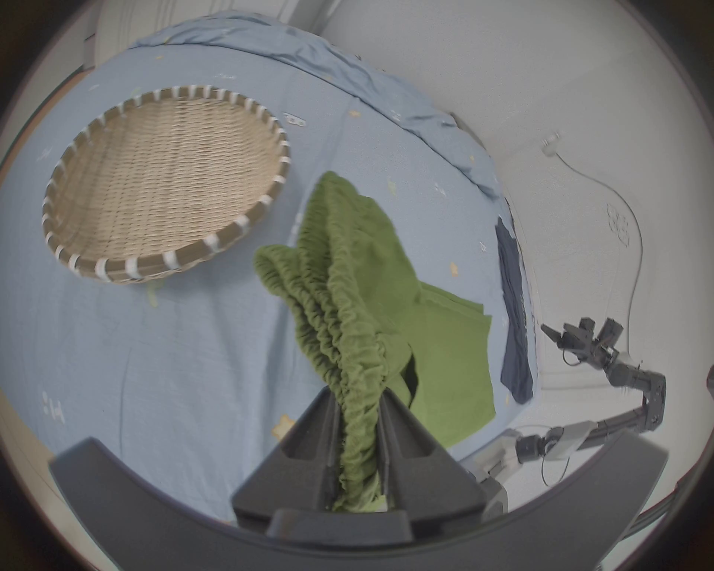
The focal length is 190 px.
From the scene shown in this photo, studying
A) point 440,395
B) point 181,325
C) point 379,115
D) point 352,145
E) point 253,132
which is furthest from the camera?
point 379,115

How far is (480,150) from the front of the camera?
707 millimetres

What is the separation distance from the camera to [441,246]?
40.4cm

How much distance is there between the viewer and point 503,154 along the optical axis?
1043 millimetres

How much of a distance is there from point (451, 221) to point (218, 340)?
0.541 metres

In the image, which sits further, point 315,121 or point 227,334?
point 315,121

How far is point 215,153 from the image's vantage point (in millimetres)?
191

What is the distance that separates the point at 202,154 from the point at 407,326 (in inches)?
14.83

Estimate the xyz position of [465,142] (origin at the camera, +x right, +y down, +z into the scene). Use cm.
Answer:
(46.0, -60.7, 62.8)

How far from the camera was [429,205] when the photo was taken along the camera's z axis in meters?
0.426

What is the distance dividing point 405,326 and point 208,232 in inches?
10.95

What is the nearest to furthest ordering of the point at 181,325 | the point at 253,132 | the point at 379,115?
the point at 181,325 → the point at 253,132 → the point at 379,115

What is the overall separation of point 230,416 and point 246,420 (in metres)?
0.017

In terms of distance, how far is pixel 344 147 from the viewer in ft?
1.079

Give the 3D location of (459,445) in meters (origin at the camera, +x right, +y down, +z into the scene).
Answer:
(0.214, 0.334, 0.300)

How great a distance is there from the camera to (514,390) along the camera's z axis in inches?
18.00

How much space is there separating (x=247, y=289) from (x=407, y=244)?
0.889 feet

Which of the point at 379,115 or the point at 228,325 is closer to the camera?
the point at 228,325

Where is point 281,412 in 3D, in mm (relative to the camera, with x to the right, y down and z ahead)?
(-82, 137, 178)

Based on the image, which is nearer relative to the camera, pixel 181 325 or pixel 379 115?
pixel 181 325

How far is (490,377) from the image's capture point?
405 mm

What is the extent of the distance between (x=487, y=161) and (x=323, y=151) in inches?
35.08

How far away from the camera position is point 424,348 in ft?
0.931
